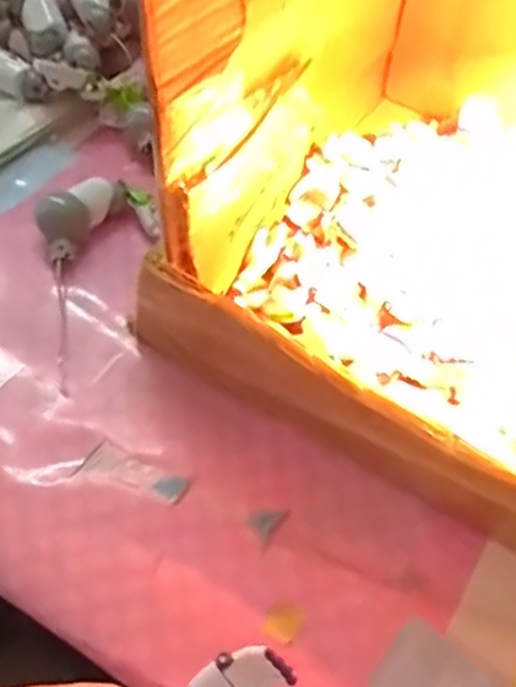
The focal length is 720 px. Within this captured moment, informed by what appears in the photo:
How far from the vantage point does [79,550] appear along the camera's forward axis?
38.3 centimetres

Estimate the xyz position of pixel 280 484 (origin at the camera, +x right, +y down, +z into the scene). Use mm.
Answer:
(13, 82, 415)

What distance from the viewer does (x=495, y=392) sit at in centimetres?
44.5

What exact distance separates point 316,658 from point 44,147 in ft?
1.497

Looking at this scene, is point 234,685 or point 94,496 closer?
point 234,685

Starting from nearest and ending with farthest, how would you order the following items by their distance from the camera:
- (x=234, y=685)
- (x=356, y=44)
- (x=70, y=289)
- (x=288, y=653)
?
(x=234, y=685)
(x=288, y=653)
(x=70, y=289)
(x=356, y=44)

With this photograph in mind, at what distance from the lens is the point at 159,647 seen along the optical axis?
14.01 inches

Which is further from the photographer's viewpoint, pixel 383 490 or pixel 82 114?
pixel 82 114

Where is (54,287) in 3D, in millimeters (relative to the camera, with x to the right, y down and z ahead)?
(-141, -39, 497)

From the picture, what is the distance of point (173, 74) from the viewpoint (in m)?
0.335

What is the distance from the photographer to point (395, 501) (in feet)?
1.364

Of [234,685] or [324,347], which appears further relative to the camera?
[324,347]

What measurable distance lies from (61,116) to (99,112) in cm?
3.2

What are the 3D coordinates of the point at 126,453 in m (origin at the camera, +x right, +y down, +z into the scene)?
(-0.078, 0.065, 0.422)

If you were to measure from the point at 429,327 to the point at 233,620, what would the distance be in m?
0.220

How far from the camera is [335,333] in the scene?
17.80 inches

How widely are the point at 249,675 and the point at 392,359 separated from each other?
22.0cm

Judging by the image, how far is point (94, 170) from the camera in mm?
588

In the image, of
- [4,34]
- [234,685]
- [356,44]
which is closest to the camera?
[234,685]

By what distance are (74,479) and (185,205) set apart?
0.548 feet

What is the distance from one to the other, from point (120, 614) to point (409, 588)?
0.154 metres

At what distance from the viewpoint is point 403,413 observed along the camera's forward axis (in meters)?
0.367

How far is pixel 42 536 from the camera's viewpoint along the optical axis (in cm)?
38.7
